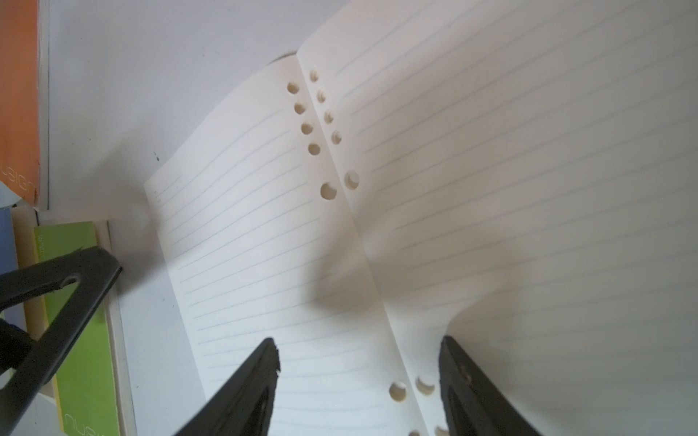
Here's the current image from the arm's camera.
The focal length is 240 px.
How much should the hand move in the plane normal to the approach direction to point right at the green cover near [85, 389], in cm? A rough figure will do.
25 to the left, 15 down

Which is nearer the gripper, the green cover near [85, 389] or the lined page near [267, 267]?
lined page

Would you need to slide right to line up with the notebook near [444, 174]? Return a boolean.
true

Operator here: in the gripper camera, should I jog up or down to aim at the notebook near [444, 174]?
up

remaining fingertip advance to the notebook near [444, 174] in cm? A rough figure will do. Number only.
3

